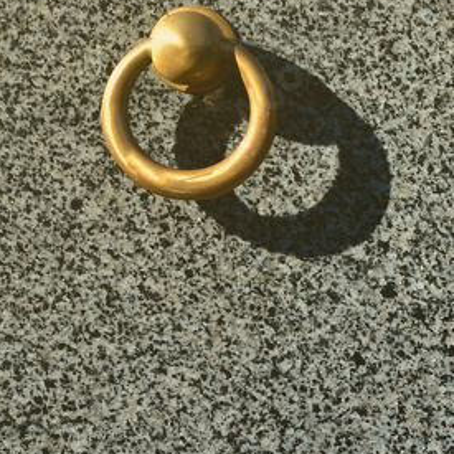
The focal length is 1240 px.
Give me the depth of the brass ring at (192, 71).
0.568 m
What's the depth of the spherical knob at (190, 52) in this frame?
0.563 m
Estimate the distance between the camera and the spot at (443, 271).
0.613 m
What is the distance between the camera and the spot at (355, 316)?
0.614 m
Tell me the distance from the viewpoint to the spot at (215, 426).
0.613 m
